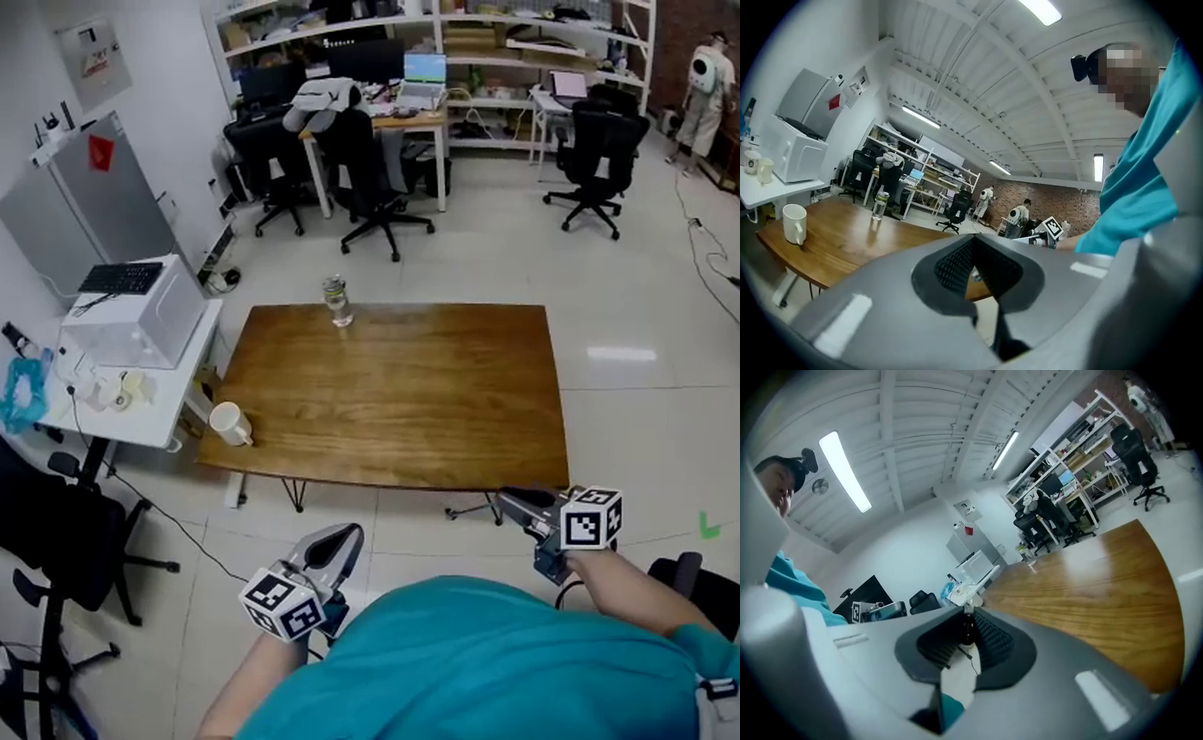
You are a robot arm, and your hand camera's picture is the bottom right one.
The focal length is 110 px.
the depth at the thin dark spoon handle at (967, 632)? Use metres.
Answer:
~0.096 m.
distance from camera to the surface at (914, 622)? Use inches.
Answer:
~2.5 in.
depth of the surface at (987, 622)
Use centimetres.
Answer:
~7.9 cm.
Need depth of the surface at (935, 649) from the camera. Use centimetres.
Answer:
~6.1 cm.
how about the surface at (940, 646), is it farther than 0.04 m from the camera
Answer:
Yes.
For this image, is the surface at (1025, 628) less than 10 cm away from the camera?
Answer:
Yes.
